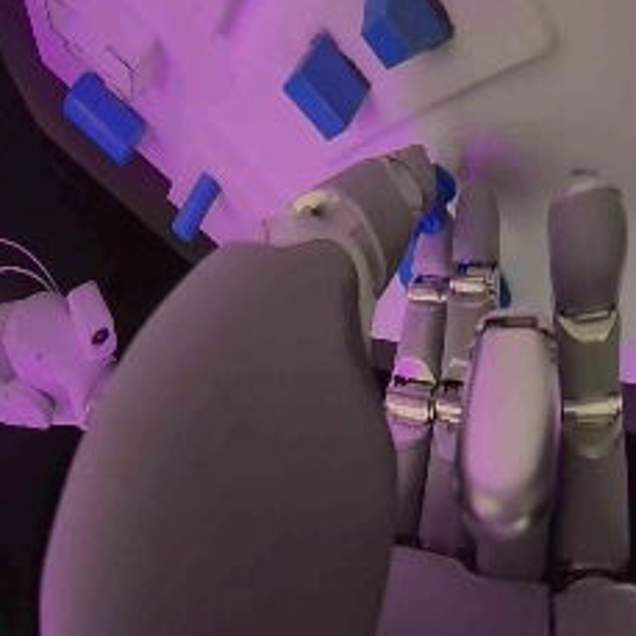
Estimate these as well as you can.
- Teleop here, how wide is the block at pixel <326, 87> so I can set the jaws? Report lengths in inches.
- ~0.8 inches.
